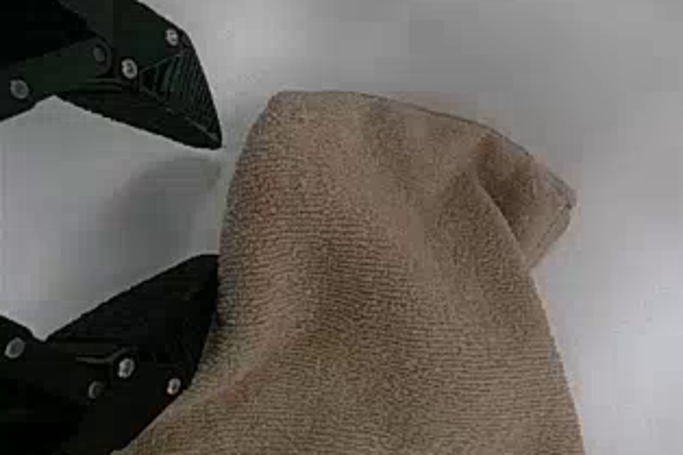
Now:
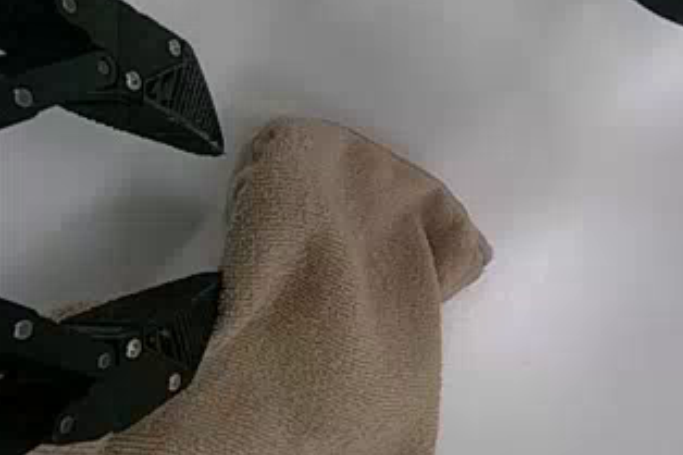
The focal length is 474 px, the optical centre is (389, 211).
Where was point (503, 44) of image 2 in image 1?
[640, 39]
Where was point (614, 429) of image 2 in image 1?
out of view
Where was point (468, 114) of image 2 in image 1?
[614, 117]
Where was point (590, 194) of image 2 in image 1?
out of view
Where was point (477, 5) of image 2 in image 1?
[604, 3]
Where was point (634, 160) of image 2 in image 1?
out of view
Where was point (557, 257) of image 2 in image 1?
out of view
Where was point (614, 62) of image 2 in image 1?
out of view
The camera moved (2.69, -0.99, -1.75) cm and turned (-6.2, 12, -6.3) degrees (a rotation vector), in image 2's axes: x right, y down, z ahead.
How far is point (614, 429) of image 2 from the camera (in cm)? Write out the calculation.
Same point in image 1: out of view, so can't triangulate
Depth ≈ 34.7 cm
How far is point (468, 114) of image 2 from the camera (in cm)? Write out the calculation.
Same point in image 1: (614, 117)
Lens distortion: small
Corrected for the turn = (614, 117) rotated by (6.2, -12, 6.3) degrees = (517, 90)
Parallax in x = 517 − 468 = 49 px
Pixels from centre = 517 − 389 = 128 px
Depth = (focal length × move right − pixels from centre × move ahead) ÷ parallax = (474 × 2.69 − 128 × (-1.75)) ÷ 49 = (1275.06 − (-224)) ÷ 49 = 1499.06 ÷ 49 = 30.6 cm
